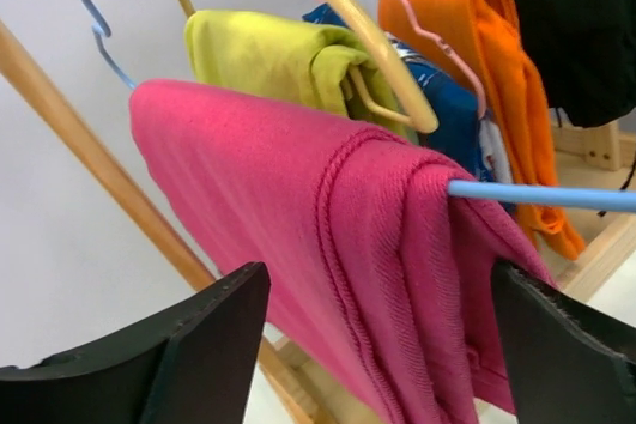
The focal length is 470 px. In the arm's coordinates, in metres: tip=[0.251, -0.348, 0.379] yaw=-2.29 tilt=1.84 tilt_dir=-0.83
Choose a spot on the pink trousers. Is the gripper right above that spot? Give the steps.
Pink trousers: at (321, 236)
Spot straight below the gripper: (378, 272)
Offset right in the picture ≈ -0.011 m
Offset up in the picture ≈ 0.001 m
Picture right, in the arm's axes = (cos(yaw), sin(yaw)) = (cos(-2.29), sin(-2.29)) = (-0.659, -0.752)
Picture up, in the arm's axes = (-sin(yaw), cos(yaw)) = (0.752, -0.659)
Move = offset right · picture right + offset up · picture up = -0.011 · (-0.659, -0.752) + 0.001 · (0.752, -0.659) = (0.008, 0.008) m
Goal = tip + move = (0.251, -0.348) + (0.008, 0.008) = (0.259, -0.340) m
Distance to move = √(0.008² + 0.008²) = 0.011 m
Lined up (within 0.02 m)? 0.011 < 0.02, so yes
